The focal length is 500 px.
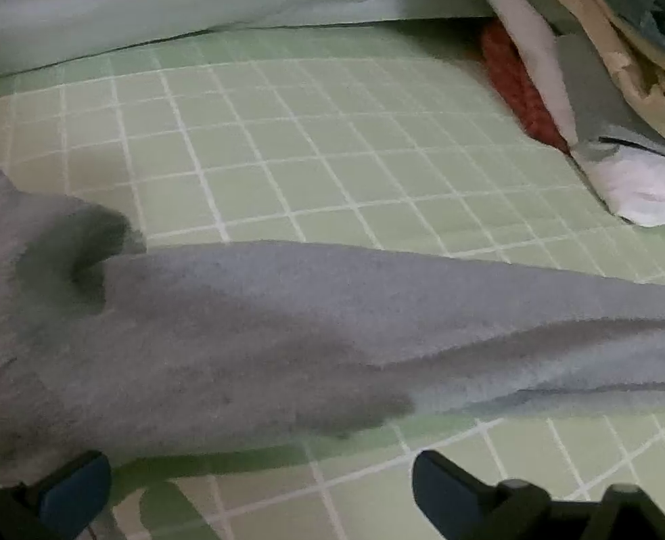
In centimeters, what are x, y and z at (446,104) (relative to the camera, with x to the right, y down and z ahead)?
(9.5, -13.5, 38.8)

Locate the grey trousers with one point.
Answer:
[93, 336]

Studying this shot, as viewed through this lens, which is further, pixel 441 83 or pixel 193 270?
pixel 441 83

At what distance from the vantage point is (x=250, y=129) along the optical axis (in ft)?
1.001

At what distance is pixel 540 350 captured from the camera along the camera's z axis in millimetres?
210

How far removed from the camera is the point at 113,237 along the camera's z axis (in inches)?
8.18

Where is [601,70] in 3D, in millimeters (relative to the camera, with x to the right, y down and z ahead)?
(207, -155, 322)

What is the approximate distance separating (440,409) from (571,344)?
78 mm

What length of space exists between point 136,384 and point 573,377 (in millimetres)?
190

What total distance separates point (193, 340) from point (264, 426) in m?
0.044

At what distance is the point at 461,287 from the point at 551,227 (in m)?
0.119

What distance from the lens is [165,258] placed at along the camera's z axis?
20.0 cm

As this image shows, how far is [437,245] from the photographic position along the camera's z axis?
10.52 inches

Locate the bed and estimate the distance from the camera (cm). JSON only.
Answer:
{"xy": [323, 147], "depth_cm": 30.6}

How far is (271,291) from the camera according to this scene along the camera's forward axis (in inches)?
8.15

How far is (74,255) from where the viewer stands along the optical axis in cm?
18.5

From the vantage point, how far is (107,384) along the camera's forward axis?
0.152 meters

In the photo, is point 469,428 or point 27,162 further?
point 27,162

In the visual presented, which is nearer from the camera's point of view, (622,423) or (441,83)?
(622,423)
